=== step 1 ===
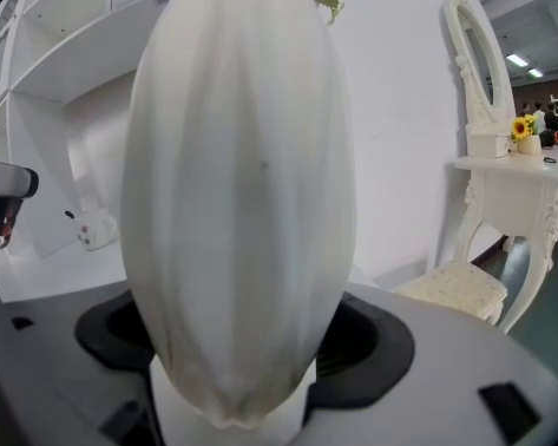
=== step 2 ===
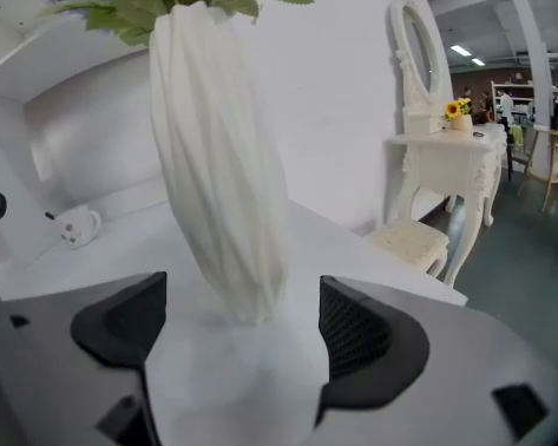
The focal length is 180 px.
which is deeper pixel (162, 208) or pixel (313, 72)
pixel (313, 72)
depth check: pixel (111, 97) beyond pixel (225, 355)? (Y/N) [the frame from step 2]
Y
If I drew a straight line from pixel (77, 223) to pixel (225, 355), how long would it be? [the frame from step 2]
44.9 centimeters
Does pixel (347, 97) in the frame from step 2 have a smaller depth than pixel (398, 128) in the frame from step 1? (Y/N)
N
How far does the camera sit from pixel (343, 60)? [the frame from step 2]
56.5 centimeters
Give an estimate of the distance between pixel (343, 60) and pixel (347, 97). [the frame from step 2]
16.1 centimeters
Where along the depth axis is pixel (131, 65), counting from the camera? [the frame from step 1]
29.4 centimeters
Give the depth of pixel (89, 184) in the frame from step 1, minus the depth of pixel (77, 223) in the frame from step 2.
17.5 centimeters
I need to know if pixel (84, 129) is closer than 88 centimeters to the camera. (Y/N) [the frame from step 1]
Y
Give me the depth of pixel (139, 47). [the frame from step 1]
24.1 centimeters
